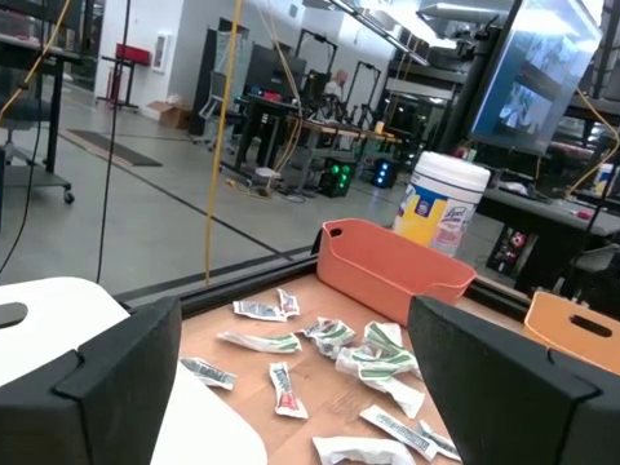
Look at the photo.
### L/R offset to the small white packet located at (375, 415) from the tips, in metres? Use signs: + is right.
0.091

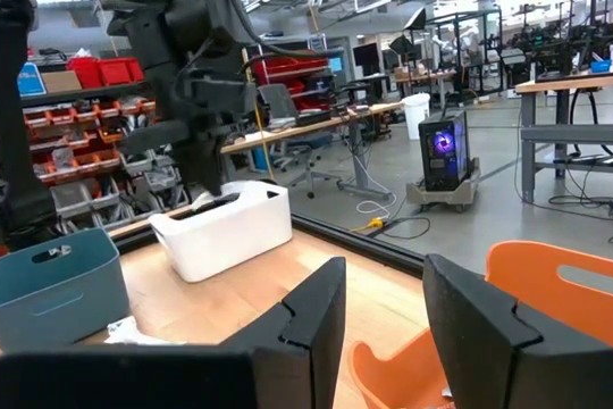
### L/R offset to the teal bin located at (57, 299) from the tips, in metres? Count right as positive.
-0.330

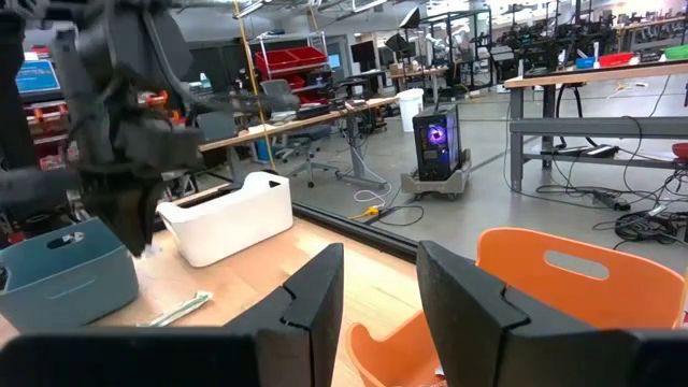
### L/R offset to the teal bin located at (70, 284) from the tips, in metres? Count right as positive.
-0.331

